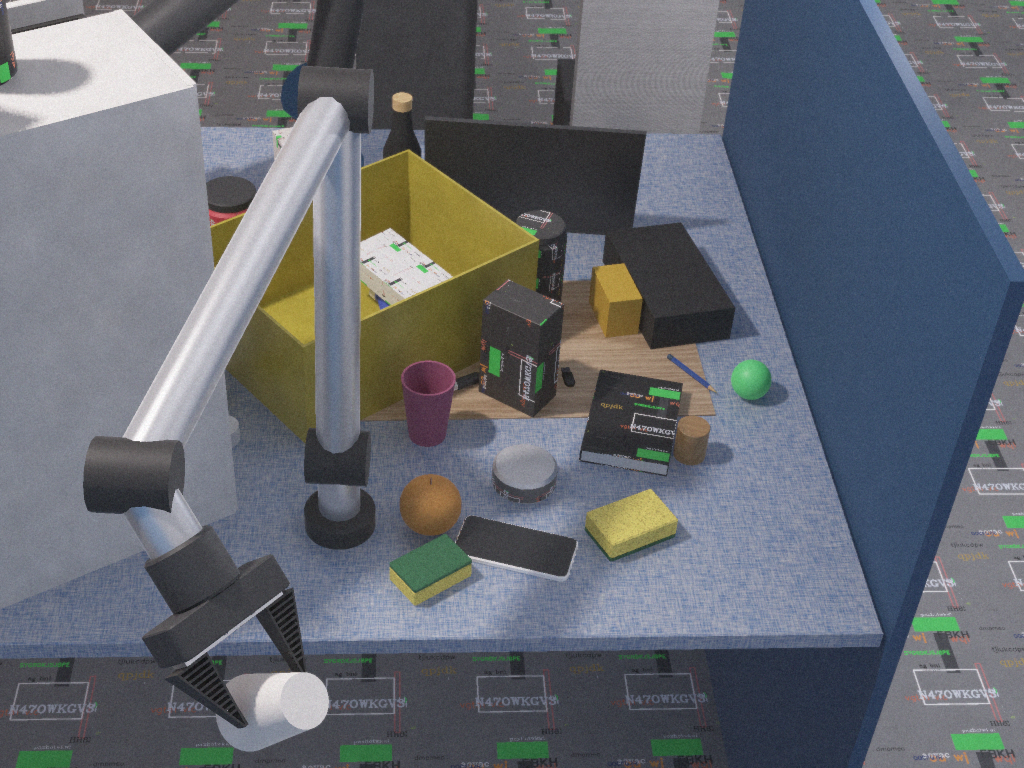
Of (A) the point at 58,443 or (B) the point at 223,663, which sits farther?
(B) the point at 223,663

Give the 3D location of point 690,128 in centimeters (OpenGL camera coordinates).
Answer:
(40.0, 57.2, -327.4)

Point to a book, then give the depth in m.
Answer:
[631,423], 1.994 m

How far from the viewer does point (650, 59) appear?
10.356ft

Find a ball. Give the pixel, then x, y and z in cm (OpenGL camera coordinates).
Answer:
[751, 379], at (33.5, 0.6, -204.3)

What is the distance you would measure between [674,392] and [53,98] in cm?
96.0

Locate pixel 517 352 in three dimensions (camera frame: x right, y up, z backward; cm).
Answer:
(0.7, 4.2, -197.2)

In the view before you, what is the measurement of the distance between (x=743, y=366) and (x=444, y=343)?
16.57 inches

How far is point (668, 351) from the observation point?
2.152 metres

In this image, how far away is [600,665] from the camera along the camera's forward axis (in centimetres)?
276.8

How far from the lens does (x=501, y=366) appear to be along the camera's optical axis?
6.577ft

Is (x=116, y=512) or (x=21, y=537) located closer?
(x=116, y=512)

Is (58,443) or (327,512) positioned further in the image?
(327,512)

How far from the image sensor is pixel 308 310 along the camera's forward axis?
2178mm

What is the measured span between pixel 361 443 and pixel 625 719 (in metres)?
1.144

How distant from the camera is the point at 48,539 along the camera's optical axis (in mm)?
1700

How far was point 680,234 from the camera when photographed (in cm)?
228.2

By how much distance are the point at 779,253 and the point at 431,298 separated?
60.8 cm

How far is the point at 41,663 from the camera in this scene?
2.703 m
